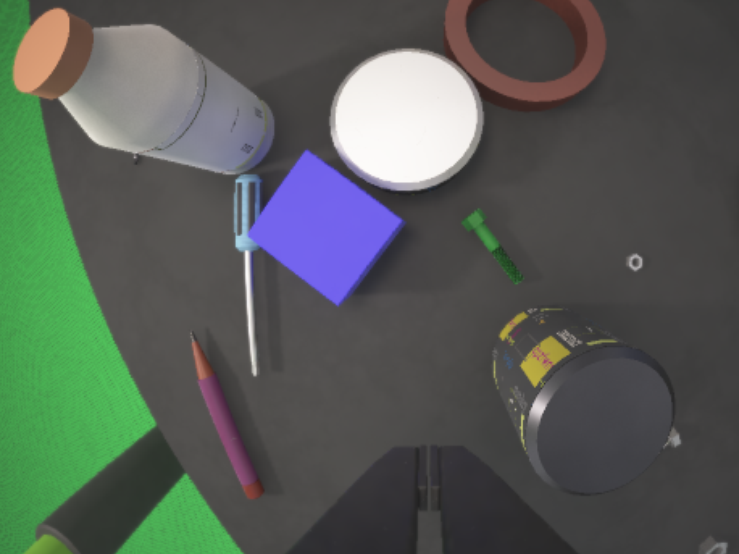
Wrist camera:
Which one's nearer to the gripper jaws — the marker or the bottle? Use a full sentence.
The hand is nearer to either the marker or the bottle, and that one is the bottle.
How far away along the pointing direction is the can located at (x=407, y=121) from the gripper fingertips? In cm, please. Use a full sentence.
Only counting the approach direction, the can located at (x=407, y=121) is forward of the fingertip plane by 12.1 cm.
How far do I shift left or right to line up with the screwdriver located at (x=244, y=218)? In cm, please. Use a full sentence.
Measured sideways from the fingers, the position of the screwdriver located at (x=244, y=218) is 11.1 cm left.
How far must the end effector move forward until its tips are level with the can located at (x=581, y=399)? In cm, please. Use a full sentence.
In the pointing direction, the distance still to close between the jaws and the can located at (x=581, y=399) is 5.1 cm.
